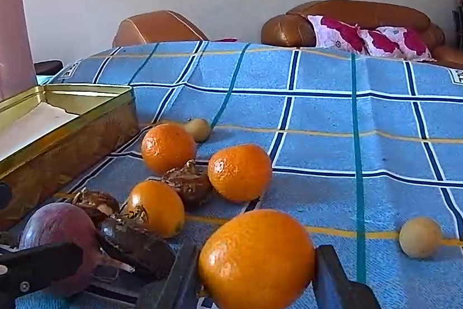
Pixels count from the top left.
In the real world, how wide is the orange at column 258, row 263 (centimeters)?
It's about 3.7 cm across.

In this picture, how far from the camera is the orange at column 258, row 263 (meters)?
Roughly 0.100 m from the viewpoint.

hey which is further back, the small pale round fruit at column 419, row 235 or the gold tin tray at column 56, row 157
I think the gold tin tray.

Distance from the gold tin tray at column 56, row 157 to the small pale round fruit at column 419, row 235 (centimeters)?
That's roughly 28.7 cm.

